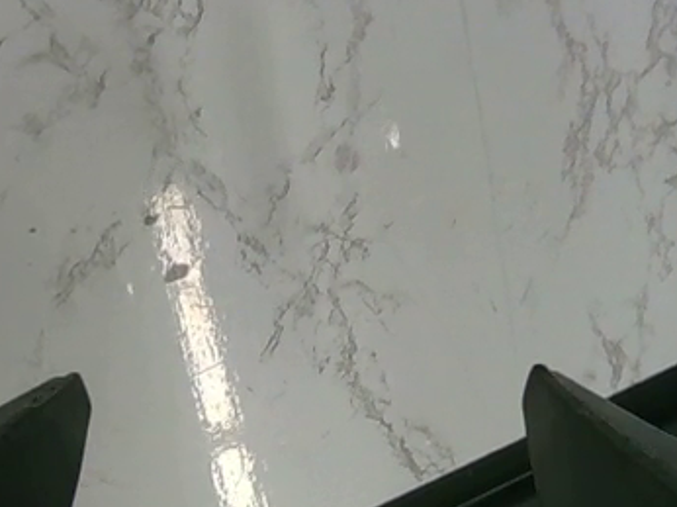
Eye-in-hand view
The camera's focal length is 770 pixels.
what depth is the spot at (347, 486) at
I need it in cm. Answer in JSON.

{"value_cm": 36.3}

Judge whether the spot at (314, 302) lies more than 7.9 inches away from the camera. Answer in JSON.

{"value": true}

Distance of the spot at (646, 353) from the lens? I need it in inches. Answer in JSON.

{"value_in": 18.1}

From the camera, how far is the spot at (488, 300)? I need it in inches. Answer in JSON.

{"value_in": 15.6}

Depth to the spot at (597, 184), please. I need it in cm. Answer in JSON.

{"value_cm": 42.9}

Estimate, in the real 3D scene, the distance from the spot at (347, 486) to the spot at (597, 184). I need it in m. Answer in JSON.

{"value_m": 0.214}

